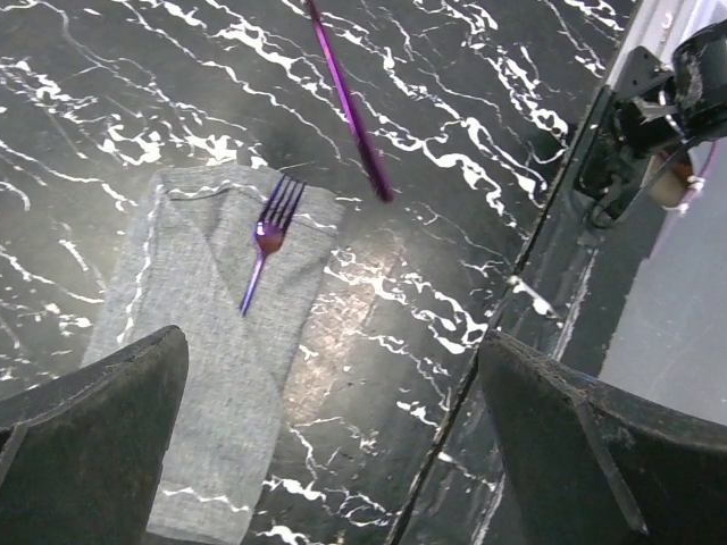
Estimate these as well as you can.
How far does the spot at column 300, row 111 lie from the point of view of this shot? 41 cm
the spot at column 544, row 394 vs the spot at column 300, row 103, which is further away the spot at column 300, row 103
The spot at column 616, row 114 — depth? 52 cm
